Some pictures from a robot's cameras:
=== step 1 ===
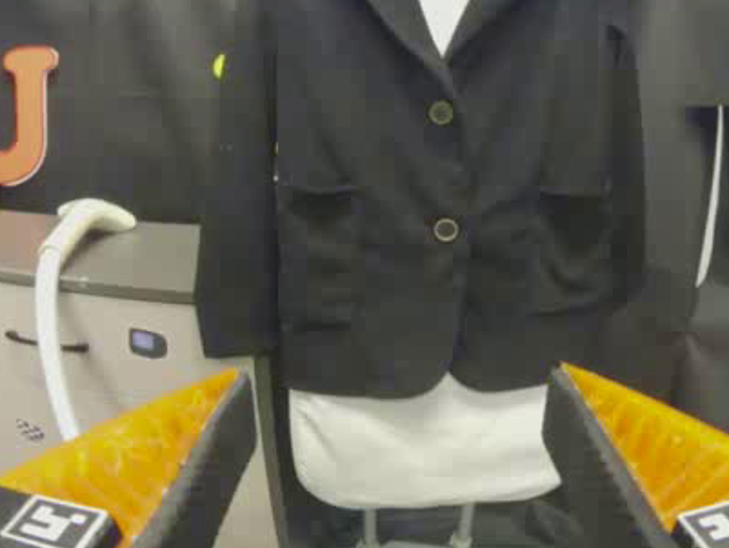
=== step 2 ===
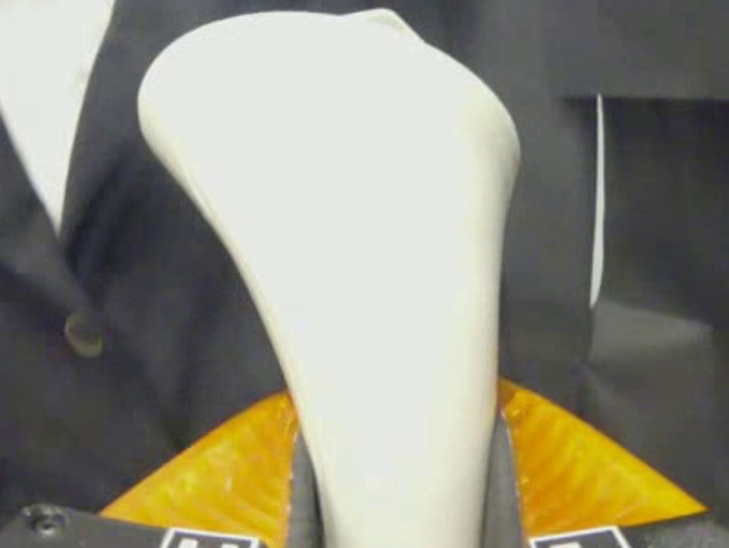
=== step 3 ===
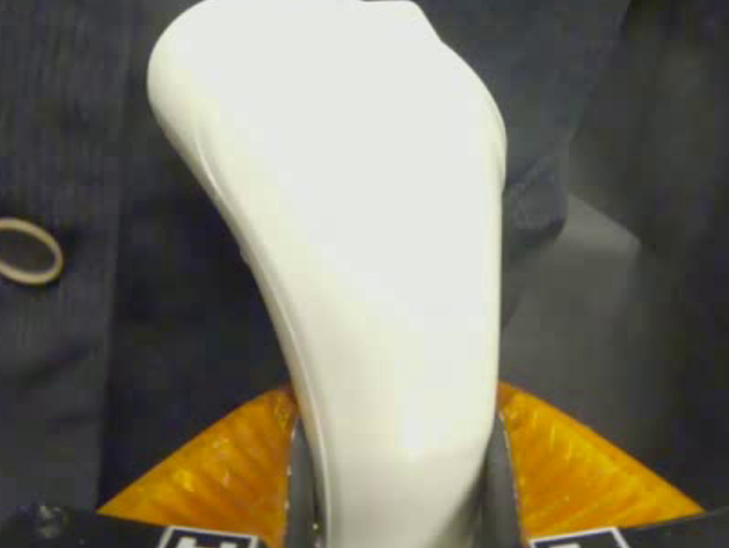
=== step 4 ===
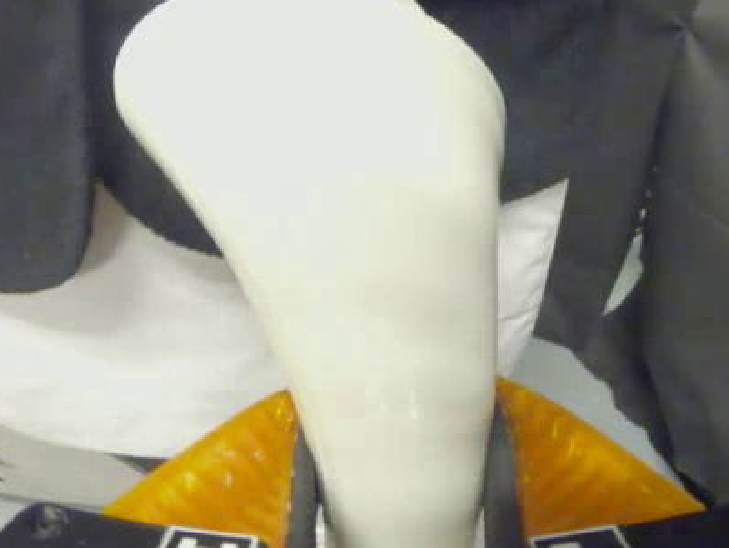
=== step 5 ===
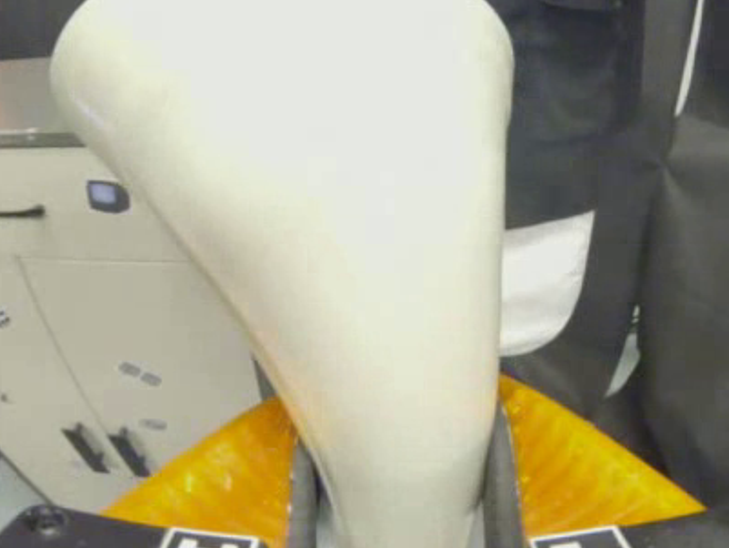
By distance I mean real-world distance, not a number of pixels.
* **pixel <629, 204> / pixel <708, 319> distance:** 12.0 inches
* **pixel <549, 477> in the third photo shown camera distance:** 4.1 inches
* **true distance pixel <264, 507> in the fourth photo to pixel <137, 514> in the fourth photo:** 0.9 inches
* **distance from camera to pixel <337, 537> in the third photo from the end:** 4.5 inches
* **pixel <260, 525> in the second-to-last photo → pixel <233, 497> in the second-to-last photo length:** 0.4 inches
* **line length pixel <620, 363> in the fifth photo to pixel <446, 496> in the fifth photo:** 52.0 inches
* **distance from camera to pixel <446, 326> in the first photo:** 22.8 inches
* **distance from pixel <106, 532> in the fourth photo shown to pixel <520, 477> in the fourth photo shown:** 2.9 inches
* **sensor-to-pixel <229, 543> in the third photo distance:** 3.1 inches
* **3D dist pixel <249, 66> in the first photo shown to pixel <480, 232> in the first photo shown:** 11.4 inches
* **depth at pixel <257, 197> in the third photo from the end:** 4.5 inches
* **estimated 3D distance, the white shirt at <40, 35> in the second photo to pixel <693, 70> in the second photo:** 25.2 inches
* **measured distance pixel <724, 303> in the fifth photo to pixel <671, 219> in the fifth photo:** 8.7 inches
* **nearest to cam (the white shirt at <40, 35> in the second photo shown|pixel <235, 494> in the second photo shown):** pixel <235, 494> in the second photo shown
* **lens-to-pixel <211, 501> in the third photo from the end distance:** 3.9 inches
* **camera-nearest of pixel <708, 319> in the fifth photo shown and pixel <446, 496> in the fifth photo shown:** pixel <446, 496> in the fifth photo shown
